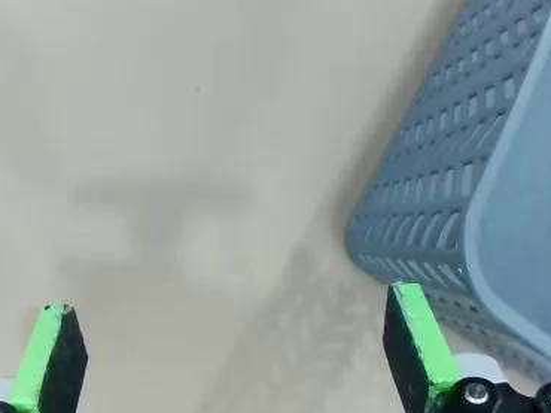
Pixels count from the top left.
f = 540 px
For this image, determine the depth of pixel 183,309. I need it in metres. Around 0.244m
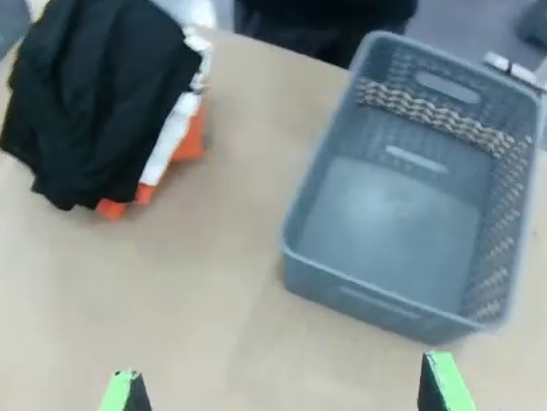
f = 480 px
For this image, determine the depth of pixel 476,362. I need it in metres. Around 0.492m
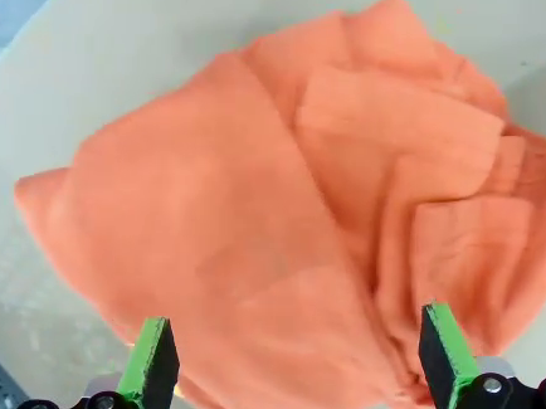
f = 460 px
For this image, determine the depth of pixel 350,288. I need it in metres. Around 0.151m
